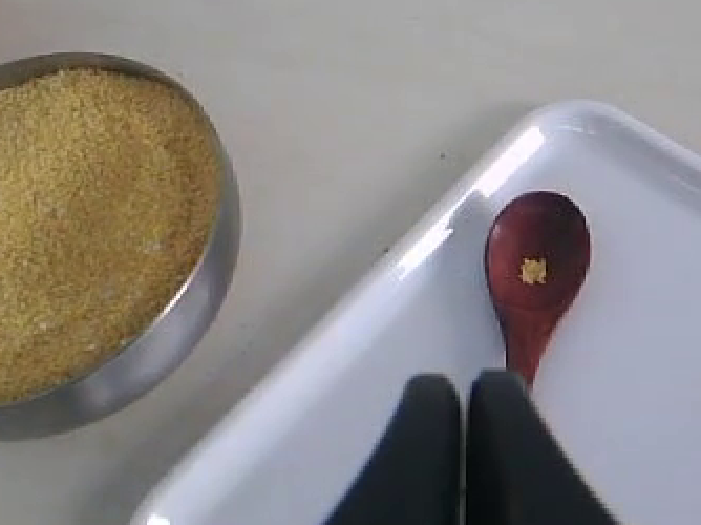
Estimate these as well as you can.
**What is the depth value of the surface at (622, 358) (centimeters)?**
38.8

**Work out how far the millet bowl at pixel (189, 322) is from the camera's viewpoint. (in centimeters)**
37.1

**Depth of the spoon at pixel (532, 274) from the viewer (centimeters)?**
40.6

**Work out how far the surface at (32, 454) is from the camera's viewpoint. (in centimeters)**
42.3

**Can you measure the millet bowl at pixel (189, 322) to the surface at (590, 313) (centimeters)?**
15.1

**Tell me how far into the scene the surface at (145, 452) sits, measured from the camera. (in centimeters)**
41.2

**Depth estimate for the surface at (590, 313), please. (in centimeters)**
40.0

**I need the actual distance from the spoon at pixel (532, 274) to the surface at (145, 452), not the on-screen one. (in centimeters)**
16.2

